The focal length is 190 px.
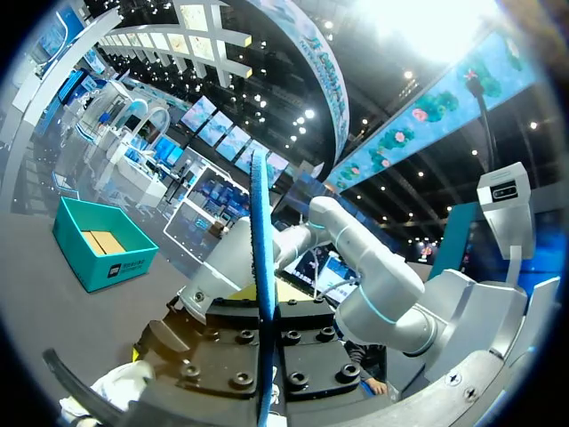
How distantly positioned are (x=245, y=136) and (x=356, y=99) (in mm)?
4244

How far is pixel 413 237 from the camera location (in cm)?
618.8

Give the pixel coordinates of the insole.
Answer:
[260, 258]

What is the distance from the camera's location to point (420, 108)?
237.7 centimetres

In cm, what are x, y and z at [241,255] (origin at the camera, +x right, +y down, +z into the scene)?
(-5.5, 6.4, 27.5)

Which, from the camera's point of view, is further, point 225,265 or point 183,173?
point 183,173

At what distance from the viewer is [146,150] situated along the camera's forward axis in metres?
4.440

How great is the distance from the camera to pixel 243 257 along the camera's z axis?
27.5 cm

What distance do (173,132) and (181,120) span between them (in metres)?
0.544

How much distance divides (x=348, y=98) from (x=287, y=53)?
77.13 inches

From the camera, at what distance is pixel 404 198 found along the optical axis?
5402mm

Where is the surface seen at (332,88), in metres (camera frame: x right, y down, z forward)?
(1.246, -2.821, 3.474)

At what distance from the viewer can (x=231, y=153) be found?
652.8 centimetres

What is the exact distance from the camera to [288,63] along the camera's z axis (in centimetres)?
365.4

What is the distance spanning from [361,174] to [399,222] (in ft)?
9.804

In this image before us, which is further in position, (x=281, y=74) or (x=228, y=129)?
(x=228, y=129)

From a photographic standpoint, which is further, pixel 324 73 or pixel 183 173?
pixel 183 173

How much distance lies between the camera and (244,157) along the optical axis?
661.2 centimetres
